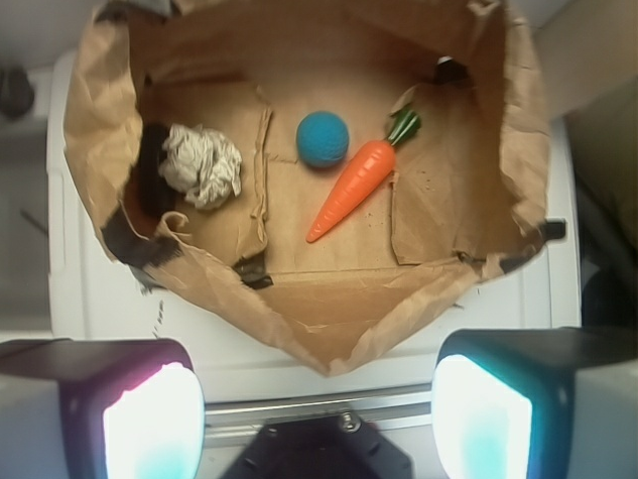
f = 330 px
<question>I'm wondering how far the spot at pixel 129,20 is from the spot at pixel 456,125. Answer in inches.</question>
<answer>~9 in</answer>
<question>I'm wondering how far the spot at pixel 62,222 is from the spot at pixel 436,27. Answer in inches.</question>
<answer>~12 in</answer>
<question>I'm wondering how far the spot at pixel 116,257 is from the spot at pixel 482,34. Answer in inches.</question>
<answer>~9 in</answer>
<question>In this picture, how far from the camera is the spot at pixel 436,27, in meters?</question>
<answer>~0.20 m</answer>
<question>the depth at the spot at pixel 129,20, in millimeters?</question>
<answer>~147 mm</answer>
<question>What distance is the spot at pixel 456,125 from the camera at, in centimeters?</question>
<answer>~27 cm</answer>
